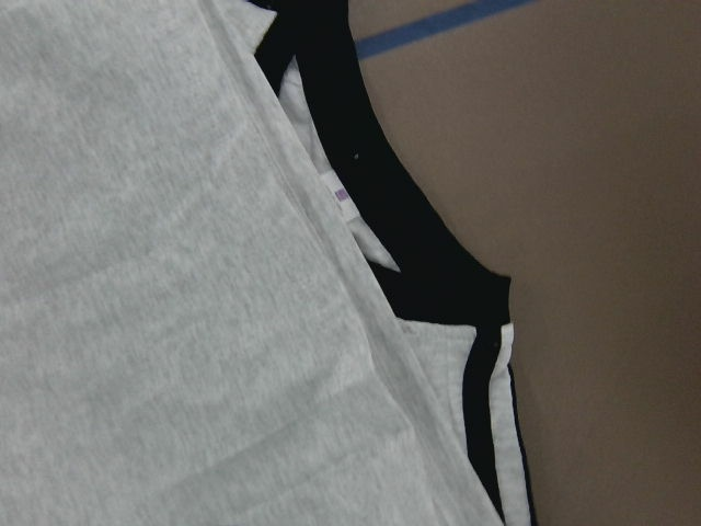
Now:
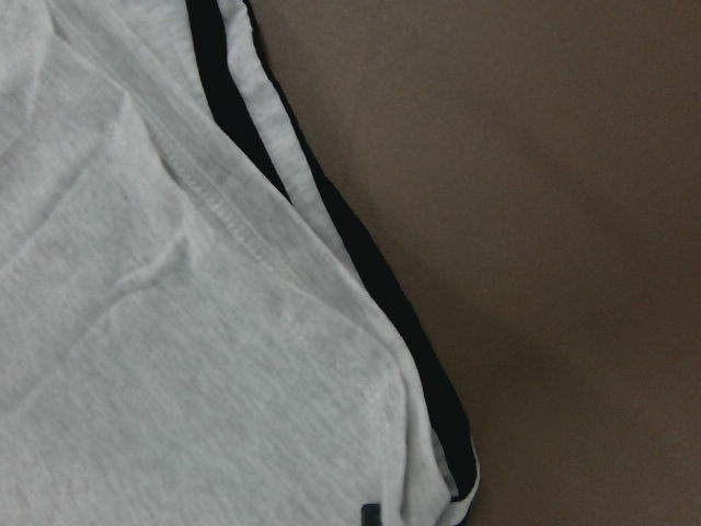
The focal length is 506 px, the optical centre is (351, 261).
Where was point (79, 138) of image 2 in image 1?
[353, 430]
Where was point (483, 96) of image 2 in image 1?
[661, 500]
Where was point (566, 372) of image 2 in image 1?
out of view
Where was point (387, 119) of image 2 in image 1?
[589, 494]
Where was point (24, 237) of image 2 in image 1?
[287, 491]
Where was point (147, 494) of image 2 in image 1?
out of view
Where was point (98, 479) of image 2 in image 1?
out of view
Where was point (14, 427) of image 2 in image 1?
out of view
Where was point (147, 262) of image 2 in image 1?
out of view
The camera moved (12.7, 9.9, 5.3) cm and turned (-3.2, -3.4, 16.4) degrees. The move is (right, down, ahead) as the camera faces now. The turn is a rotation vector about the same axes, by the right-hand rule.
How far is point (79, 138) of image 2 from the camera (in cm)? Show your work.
In image 1: (353, 430)
Lens distortion: small
With the camera's turn undone = (353, 430) rotated by (3.2, 3.4, -16.4) degrees = (426, 389)
Disparity in x = 426 - 79 = 347 px
Pixels from centre = 426 - 351 = 75 px
Depth = (focal length * move right - pixels from centre * move ahead) / disparity = (506 * 12.7 - 75 * 5.3) / 347 = (6426.2 - 397.5) / 347 = 6028.7 / 347 = 17.4 cm
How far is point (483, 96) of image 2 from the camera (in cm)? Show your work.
In image 1: (661, 500)
Lens distortion: small
With the camera's turn undone = (661, 500) rotated by (3.2, 3.4, -16.4) degrees = (750, 373)
Disparity in y = 373 - 96 = 277 px
Pixels from centre = 373 - 261 = 112 px
Depth = (focal length * move down - pixels from centre * move ahead) / disparity = (506 * 9.9 - 112 * 5.3) / 277 = (5009.4 - 593.6) / 277 = 4415.8 / 277 = 15.9 cm
